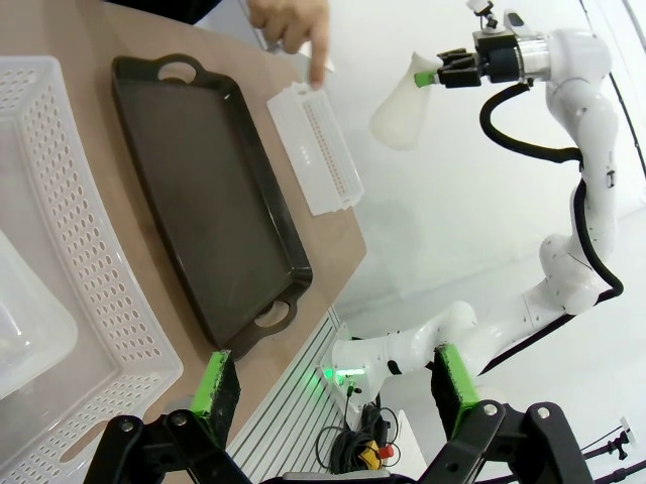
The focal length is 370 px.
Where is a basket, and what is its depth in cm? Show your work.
Location: (310, 133)
Opposite edges: (291, 86), (341, 208)
Span in pixels = sqrt((341 - 291)^2 + (208 - 86)^2) = 132 px
Physical span ≈ 27.3 cm
Depth = focal length * physical span / span in pixels = 370 * 27.3 / 132 = 76.5 cm
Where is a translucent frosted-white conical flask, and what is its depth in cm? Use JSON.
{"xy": [398, 120], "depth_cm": 59.0}
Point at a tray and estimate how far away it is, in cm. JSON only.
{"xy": [229, 236], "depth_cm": 49.9}
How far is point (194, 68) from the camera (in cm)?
47.5
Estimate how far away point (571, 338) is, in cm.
149.1
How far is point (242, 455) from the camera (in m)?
0.570
